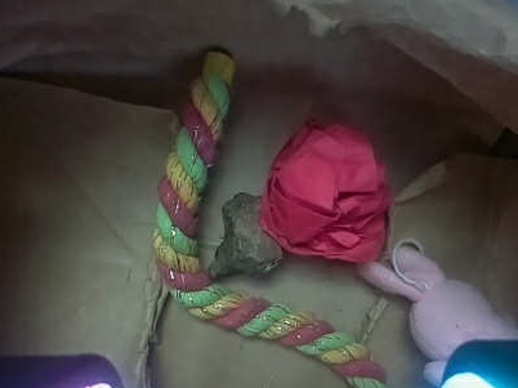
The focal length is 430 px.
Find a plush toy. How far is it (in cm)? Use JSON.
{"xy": [446, 312], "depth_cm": 17.7}
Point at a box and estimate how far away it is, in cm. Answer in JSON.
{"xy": [21, 228], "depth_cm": 19.0}
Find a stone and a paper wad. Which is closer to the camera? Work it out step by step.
Stone: pixel (246, 241), depth ≈ 17.1 cm
Paper wad: pixel (327, 191), depth ≈ 14.8 cm
Compare the depths: 14.8 < 17.1
Answer: paper wad
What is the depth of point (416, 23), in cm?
9.1
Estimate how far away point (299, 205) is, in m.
0.153
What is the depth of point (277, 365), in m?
0.206
